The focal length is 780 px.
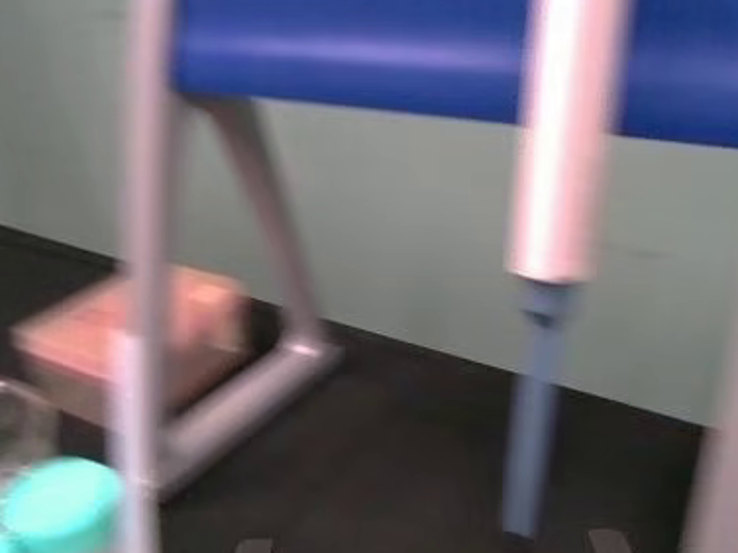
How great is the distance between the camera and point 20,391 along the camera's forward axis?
1.012ft

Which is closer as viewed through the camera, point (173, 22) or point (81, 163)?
point (173, 22)

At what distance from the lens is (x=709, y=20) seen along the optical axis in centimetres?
23.4

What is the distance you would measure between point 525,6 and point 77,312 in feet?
1.17

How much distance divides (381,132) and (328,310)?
266 millimetres

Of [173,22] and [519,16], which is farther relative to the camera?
[173,22]

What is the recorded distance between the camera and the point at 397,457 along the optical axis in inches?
16.94

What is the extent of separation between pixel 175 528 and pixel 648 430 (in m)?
0.26

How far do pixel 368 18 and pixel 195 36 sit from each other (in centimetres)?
9.2

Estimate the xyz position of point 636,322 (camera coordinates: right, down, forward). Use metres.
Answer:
(0.256, 0.044, 0.731)

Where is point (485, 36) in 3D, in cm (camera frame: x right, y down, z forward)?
(4.1, -8.5, 27.4)

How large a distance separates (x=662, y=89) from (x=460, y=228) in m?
0.57

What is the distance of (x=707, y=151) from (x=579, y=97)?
0.45 metres

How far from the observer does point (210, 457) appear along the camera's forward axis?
17.36 inches

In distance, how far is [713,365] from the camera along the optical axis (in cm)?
70.0

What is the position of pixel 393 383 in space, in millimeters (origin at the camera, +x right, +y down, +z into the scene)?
(16, 69, 496)

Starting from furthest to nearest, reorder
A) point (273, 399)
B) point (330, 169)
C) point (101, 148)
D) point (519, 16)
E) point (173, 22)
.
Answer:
1. point (101, 148)
2. point (330, 169)
3. point (273, 399)
4. point (173, 22)
5. point (519, 16)

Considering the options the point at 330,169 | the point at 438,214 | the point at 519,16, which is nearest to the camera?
the point at 519,16

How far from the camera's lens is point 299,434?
0.46 m

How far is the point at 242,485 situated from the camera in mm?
419

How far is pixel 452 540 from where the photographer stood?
0.37 m

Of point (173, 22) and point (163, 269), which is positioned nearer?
point (173, 22)

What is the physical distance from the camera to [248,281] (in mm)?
1053
